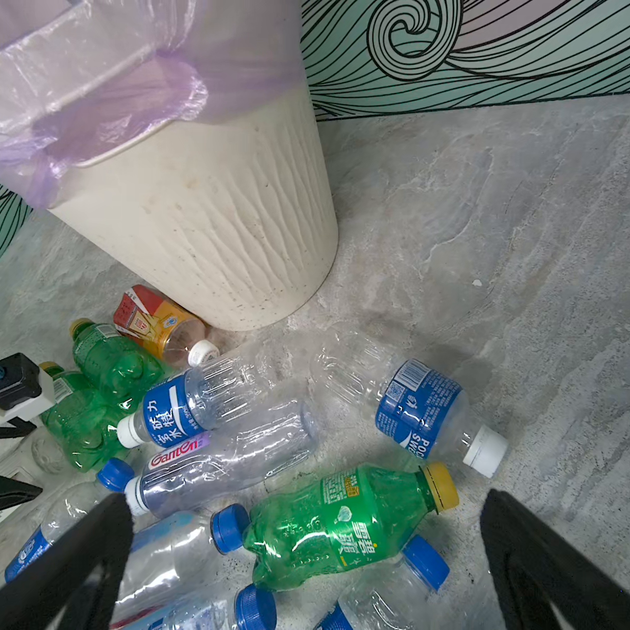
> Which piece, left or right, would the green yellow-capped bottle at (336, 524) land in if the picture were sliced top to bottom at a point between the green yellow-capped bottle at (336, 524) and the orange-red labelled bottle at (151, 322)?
right
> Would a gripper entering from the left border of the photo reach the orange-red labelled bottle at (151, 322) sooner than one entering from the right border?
yes
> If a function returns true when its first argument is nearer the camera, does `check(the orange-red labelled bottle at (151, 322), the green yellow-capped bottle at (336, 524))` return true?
no
